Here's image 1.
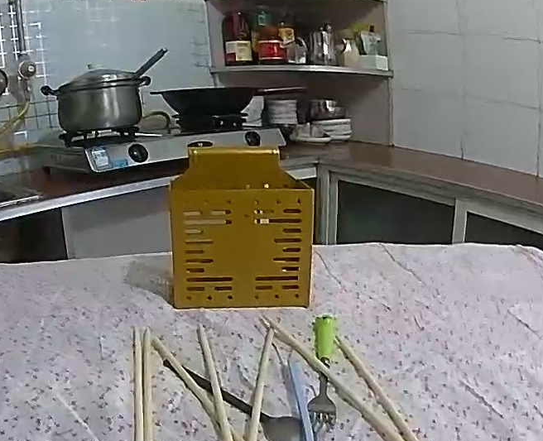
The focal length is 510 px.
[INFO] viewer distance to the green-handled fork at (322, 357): 44.6cm
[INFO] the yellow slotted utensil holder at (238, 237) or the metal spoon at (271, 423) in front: the metal spoon
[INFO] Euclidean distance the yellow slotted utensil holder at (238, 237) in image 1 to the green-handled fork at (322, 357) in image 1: 16.1cm
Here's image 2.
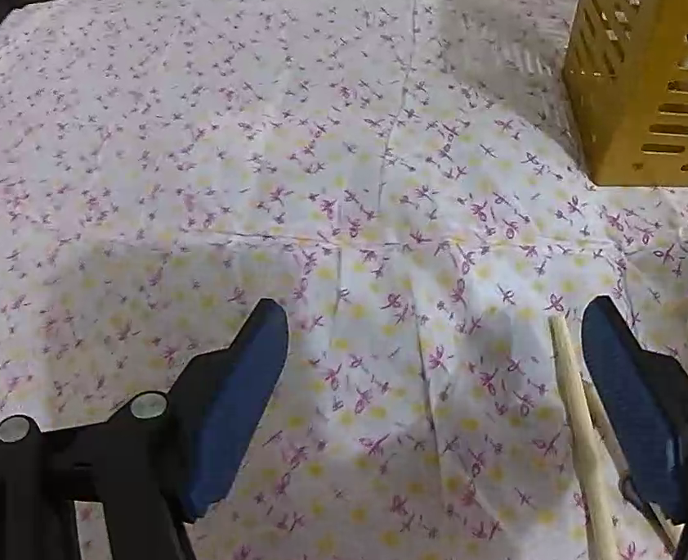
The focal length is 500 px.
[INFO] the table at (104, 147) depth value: 21.8cm
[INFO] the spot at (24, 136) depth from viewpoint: 22.9cm
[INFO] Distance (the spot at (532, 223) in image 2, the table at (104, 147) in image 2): 19.4cm
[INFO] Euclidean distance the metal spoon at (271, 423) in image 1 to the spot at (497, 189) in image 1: 123.1cm
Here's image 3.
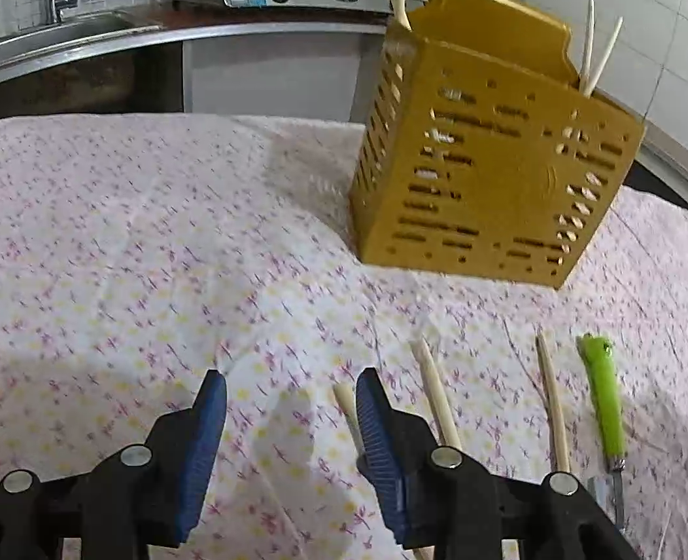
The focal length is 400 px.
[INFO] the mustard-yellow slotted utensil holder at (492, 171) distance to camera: 19.6cm
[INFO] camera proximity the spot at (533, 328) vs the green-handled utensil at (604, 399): the green-handled utensil at (604, 399)
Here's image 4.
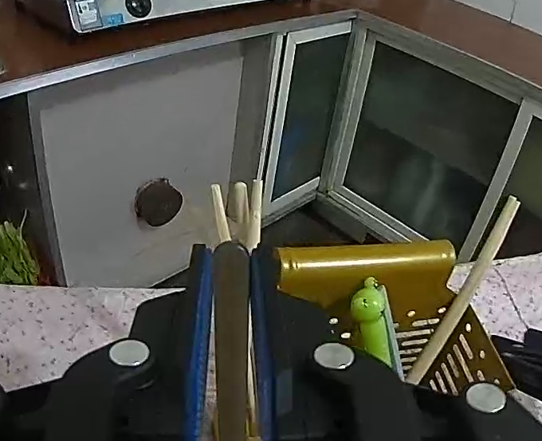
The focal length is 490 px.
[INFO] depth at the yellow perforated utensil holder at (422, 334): 30.9cm
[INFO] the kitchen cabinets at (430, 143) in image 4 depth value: 133.3cm
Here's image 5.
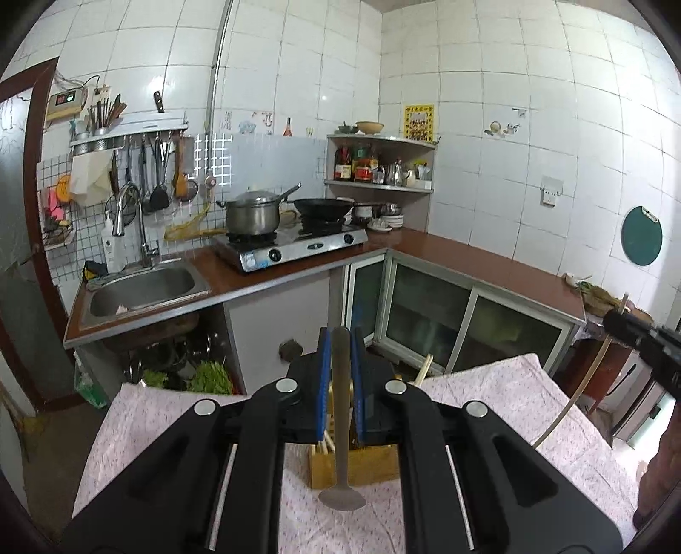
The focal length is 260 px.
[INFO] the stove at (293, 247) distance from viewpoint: 108.2cm
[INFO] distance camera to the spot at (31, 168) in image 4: 85.2cm
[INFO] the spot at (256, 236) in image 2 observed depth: 18.5cm
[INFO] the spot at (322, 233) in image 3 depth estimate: 23.9cm
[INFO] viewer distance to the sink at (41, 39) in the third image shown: 67.1cm
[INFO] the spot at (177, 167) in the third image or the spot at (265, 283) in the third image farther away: the spot at (177, 167) in the third image
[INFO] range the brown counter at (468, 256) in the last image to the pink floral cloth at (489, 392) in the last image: 105.8cm
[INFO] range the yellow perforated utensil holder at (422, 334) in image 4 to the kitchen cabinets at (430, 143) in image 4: 112.0cm
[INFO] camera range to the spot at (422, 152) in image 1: 204.3cm
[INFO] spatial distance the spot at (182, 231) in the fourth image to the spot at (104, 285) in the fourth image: 26.9cm
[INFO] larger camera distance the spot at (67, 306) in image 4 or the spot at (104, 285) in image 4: the spot at (104, 285) in image 4
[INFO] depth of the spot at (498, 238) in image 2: 17.1cm
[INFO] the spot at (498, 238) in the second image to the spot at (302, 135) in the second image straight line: 9.1cm
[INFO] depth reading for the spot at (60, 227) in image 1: 114.7cm
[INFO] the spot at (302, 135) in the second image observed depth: 20.5cm
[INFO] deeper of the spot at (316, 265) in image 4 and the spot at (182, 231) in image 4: the spot at (182, 231) in image 4
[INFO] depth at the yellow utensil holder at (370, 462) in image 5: 27.0cm
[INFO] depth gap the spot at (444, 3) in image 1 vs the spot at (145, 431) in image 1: 152.7cm
